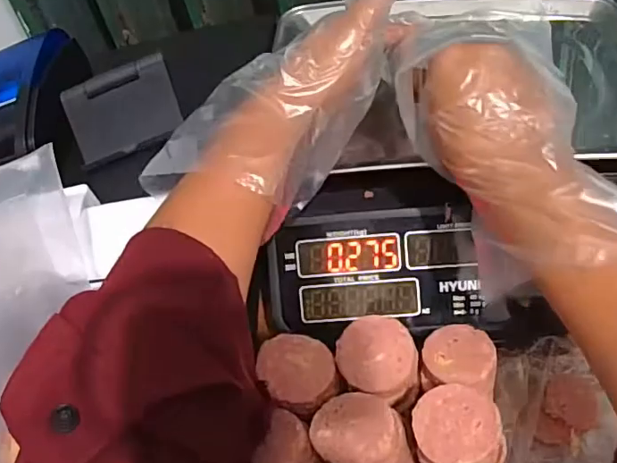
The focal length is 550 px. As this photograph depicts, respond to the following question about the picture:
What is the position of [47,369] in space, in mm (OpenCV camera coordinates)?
(-106, 50, 198)

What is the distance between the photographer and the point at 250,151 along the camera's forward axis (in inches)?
10.91

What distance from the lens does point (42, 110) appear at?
448 mm

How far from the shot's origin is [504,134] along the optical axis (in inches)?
10.83

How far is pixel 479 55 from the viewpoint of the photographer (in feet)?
0.93

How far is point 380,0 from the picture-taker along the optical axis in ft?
1.02

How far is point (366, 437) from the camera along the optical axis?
0.26 meters

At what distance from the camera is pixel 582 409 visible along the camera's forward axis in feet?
1.09

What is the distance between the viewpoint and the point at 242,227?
26.5 centimetres

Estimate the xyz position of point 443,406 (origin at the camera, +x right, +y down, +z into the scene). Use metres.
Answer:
(0.068, 0.089, 0.264)

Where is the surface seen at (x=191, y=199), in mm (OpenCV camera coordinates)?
(-58, -17, 269)

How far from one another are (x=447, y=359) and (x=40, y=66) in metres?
0.43

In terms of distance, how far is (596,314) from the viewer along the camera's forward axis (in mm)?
225
